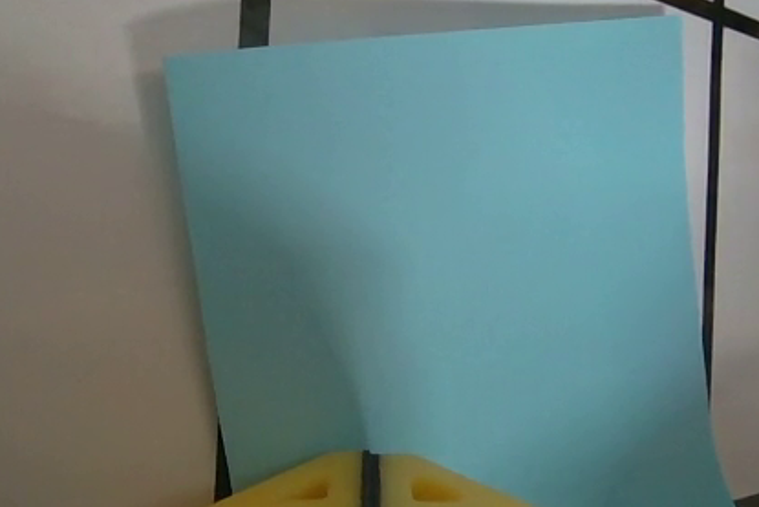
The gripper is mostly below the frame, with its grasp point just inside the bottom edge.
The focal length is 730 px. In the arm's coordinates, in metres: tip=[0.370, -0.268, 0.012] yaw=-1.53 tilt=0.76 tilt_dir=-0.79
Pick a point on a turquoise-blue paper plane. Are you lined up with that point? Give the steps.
Turquoise-blue paper plane: pixel (438, 240)
Where the gripper would land if it went straight down: (357, 482)
Error right in the picture ≈ 0.012 m
Error up in the picture ≈ 0.033 m
Picture right, in the arm's axes = (cos(yaw), sin(yaw)) = (cos(-1.53), sin(-1.53)) = (0.041, -0.999)
Picture up, in the arm's axes = (-sin(yaw), cos(yaw)) = (0.999, 0.041)
Move = error right × picture right + error up × picture up = 0.012 × (0.041, -0.999) + 0.033 × (0.999, 0.041) = (0.033, -0.011) m
New position = tip + move = (0.370, -0.268) + (0.033, -0.011) = (0.403, -0.279) m
Length of the move = √(0.033² + (-0.011)²) = 0.035 m
Lined up (within 0.02 m)? 0.035 ≥ 0.02, so no
